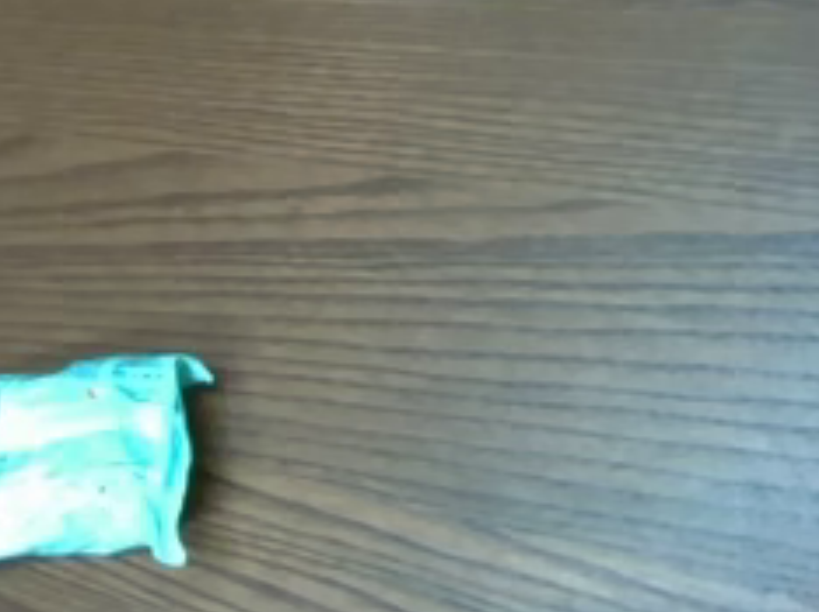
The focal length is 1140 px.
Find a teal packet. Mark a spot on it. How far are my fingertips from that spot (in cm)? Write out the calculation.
Where the fingertips would meet: at (274, 603), depth: about 9.5 cm
Teal packet: at (71, 452), depth: about 42.6 cm
Ahead = object depth - fingertip depth = 42.6 - 9.5 = 33.1 cm
Right of the fingertips: about -7.7 cm
Down from the fingertips: about 6.5 cm
Total distance = sqrt(ahead^2 + right^2 + down^2) = sqrt(33.1^2 + (-7.7)^2 + 6.5^2) = 34.6 cm
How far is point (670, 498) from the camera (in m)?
0.36
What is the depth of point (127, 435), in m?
0.42
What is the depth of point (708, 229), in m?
0.39
